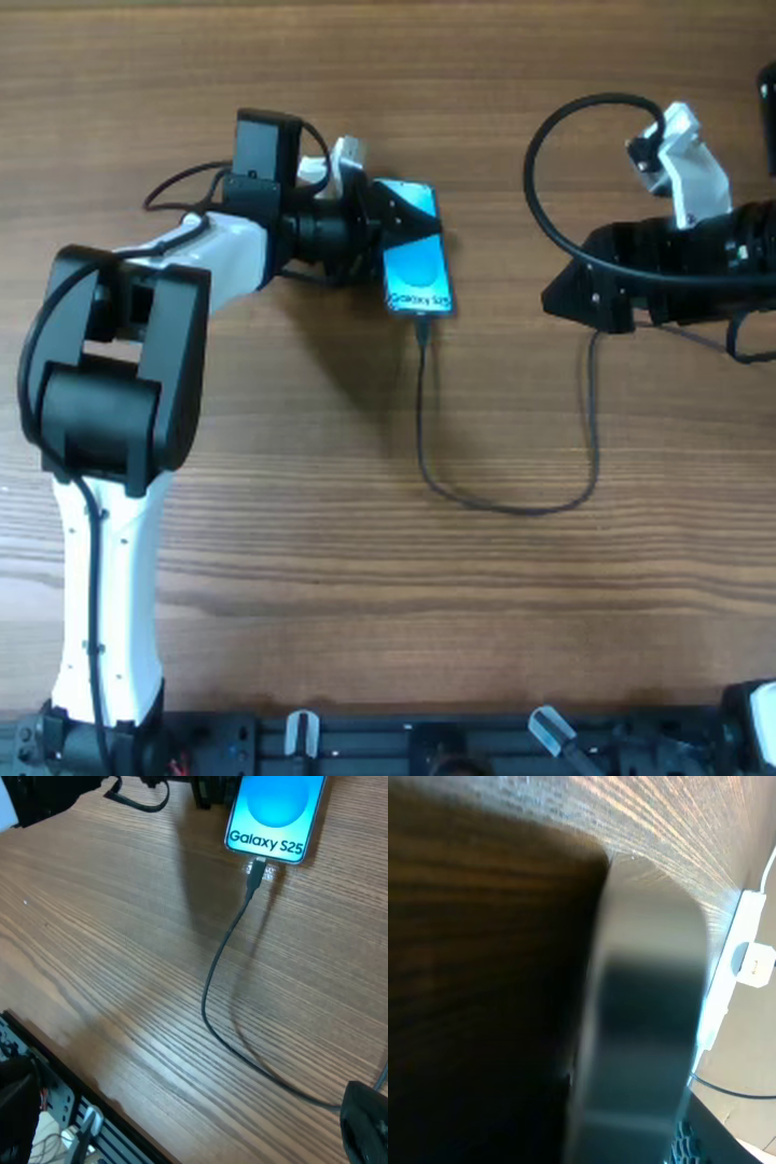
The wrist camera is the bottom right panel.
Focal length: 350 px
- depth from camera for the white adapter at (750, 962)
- 37.5 cm
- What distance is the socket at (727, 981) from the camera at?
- 40.7 cm
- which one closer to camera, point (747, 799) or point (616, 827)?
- point (616, 827)
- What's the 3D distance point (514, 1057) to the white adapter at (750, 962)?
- 36.4 cm
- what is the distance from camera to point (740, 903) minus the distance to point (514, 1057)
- 30.7 cm
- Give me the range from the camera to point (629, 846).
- 8.8 cm
